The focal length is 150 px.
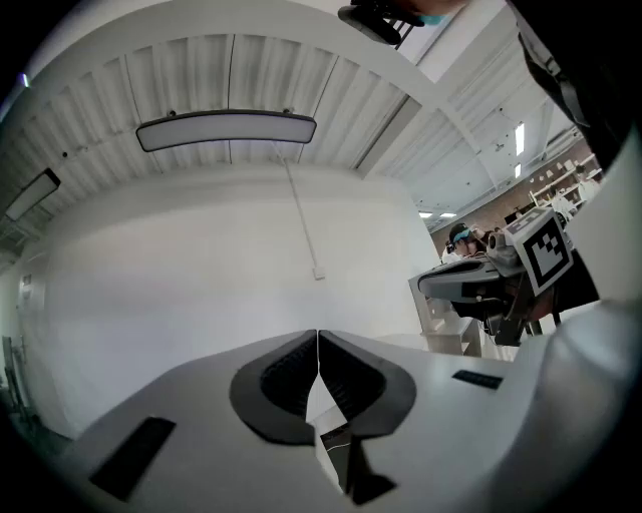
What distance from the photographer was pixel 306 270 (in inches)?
31.36

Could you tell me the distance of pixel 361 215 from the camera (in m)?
1.218

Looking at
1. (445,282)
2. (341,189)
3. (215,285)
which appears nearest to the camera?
(445,282)

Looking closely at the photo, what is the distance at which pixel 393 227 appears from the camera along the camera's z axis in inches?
54.27

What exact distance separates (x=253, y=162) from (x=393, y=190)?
1707 millimetres

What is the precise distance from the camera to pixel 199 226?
0.613 m

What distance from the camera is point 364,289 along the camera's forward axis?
0.913 m

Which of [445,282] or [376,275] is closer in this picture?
[445,282]

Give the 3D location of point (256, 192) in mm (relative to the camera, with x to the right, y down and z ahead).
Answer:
(-389, -386, 848)

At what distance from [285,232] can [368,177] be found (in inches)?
53.60

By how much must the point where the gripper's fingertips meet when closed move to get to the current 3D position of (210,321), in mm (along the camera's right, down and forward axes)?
(-449, 211, 392)

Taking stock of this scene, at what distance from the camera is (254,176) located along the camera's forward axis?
892mm

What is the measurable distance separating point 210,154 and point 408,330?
6.125 ft

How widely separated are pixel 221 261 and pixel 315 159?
1270 millimetres

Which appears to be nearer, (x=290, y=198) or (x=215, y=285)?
(x=215, y=285)

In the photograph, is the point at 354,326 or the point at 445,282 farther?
the point at 354,326

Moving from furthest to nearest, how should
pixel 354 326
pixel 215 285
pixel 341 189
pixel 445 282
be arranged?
pixel 341 189 > pixel 354 326 > pixel 215 285 > pixel 445 282

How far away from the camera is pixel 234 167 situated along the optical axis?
2.755 feet

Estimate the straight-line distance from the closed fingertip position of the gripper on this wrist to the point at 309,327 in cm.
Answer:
63.9

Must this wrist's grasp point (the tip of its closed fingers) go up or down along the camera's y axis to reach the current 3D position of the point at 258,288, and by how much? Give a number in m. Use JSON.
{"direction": "down", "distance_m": 0.094}

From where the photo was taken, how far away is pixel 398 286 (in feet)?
3.510

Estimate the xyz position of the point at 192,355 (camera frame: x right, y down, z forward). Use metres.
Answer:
(-0.492, 0.385, 0.414)

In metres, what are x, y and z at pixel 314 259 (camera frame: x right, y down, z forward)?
(-0.031, 0.019, 0.843)

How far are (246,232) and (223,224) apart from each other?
0.410 feet

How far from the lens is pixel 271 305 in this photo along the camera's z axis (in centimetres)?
64.7

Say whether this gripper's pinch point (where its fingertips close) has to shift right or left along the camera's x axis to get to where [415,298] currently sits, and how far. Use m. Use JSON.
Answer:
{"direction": "right", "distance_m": 0.774}

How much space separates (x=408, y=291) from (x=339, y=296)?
671 mm
